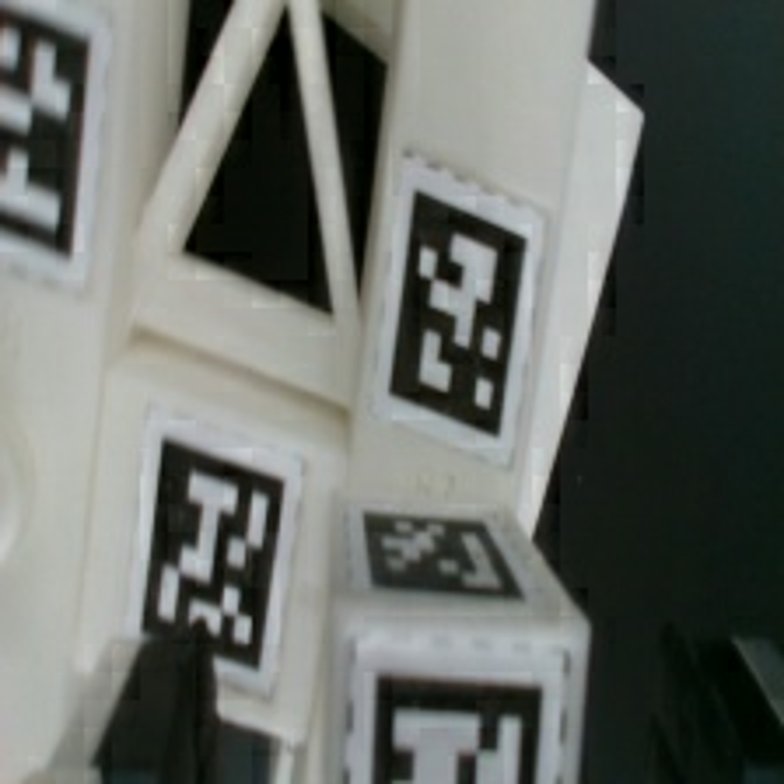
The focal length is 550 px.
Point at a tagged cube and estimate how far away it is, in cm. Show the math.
Location: (460, 656)
Opposite edges: (332, 642), (584, 651)
Size in the image = √((584 − 332)² + (651 − 642)²) = 252 px
Physical size ≈ 2.9 cm
Distance from the camera = focal length × physical size ÷ size in the image = 550 × 2.9 ÷ 252 = 6.3 cm
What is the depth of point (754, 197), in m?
0.20
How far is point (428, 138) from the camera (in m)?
0.09
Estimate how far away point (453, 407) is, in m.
0.09
